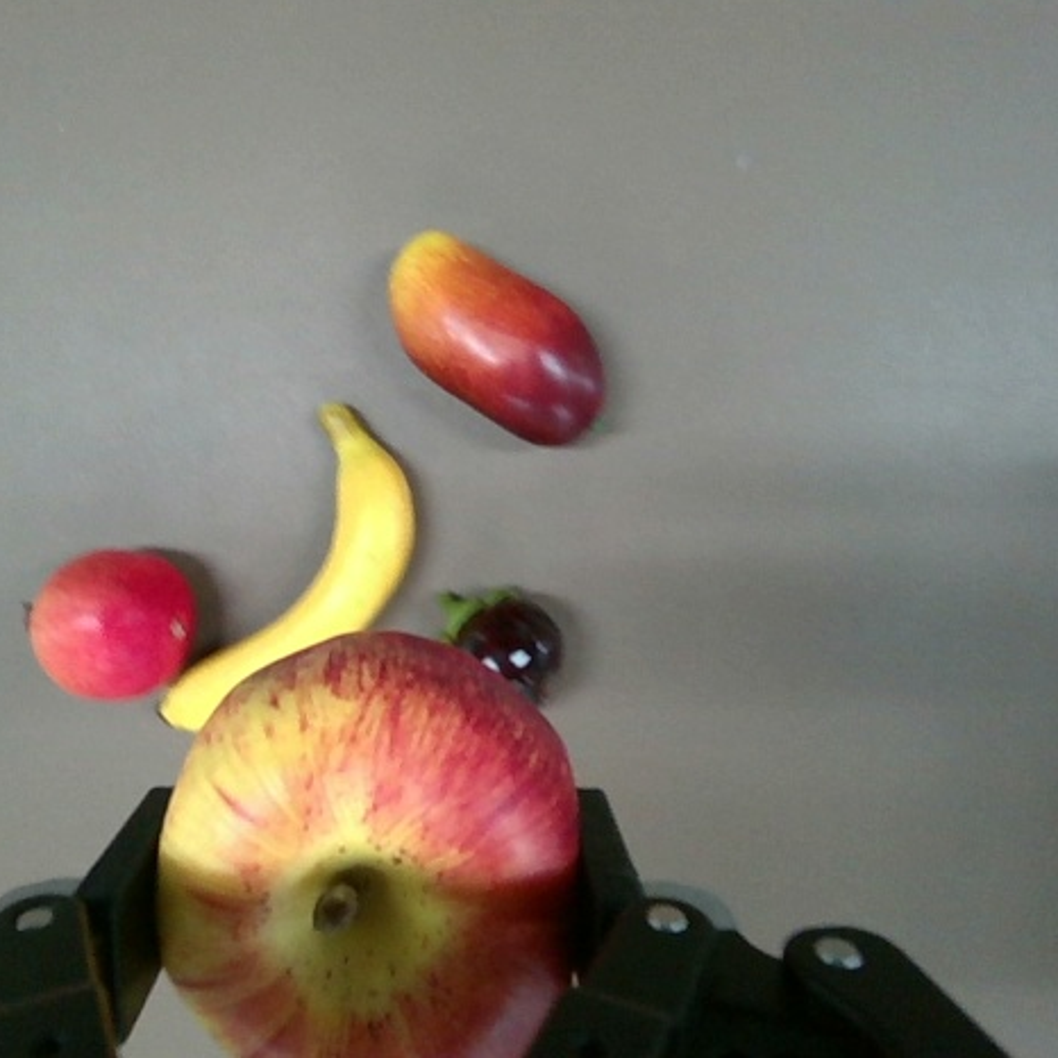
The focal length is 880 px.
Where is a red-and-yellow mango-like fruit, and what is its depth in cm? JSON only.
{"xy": [480, 325], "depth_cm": 39.5}
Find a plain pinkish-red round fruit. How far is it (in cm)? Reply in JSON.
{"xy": [112, 616], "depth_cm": 41.9}
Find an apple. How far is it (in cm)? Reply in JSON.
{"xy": [368, 841], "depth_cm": 12.3}
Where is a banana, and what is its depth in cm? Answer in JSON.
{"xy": [373, 530], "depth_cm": 43.2}
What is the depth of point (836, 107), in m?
0.42
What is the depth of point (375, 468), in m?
0.44
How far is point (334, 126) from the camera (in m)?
0.45
